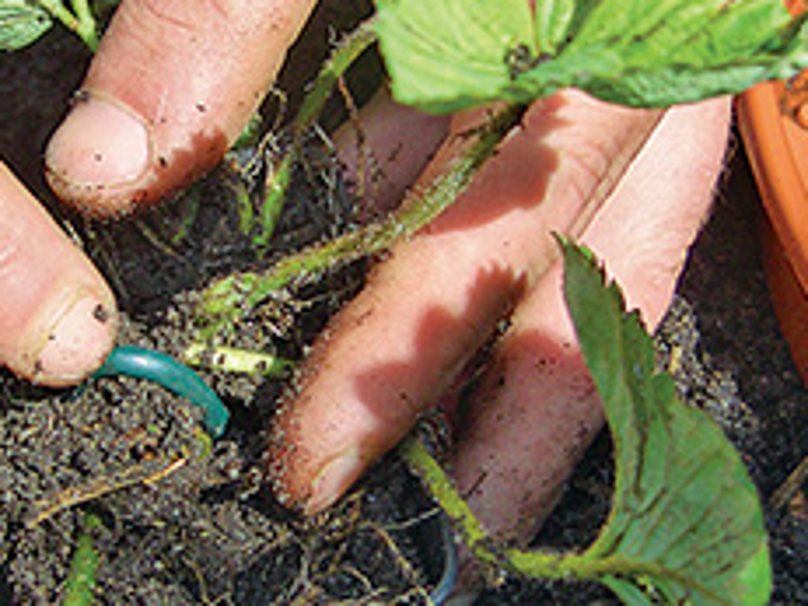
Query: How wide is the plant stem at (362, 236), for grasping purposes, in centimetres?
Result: The plant stem at (362, 236) is roughly 0.4 centimeters across.
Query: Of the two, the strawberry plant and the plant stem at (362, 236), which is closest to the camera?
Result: Between the strawberry plant and the plant stem at (362, 236), the one closer to the camera is the strawberry plant.
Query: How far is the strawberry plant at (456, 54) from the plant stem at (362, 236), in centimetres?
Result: distance from the strawberry plant at (456, 54) to the plant stem at (362, 236) is roughly 4.7 centimeters
